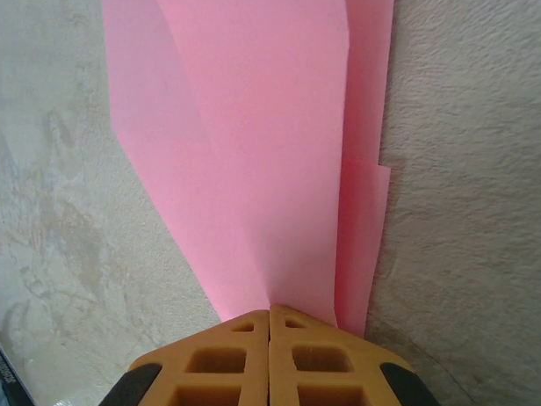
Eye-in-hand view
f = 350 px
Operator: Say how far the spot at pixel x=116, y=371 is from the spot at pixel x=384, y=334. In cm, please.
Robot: roughly 15.1 centimetres
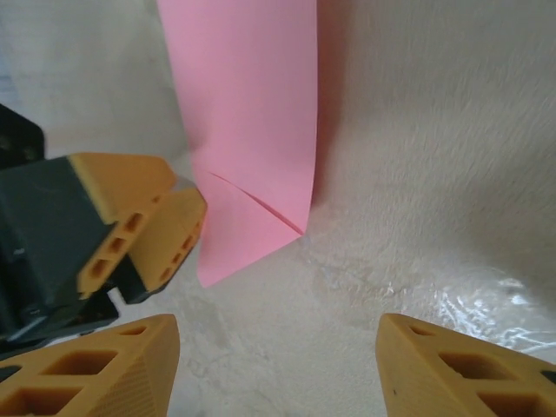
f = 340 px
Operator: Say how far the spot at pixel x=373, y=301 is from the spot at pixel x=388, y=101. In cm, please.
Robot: roughly 7.6 centimetres
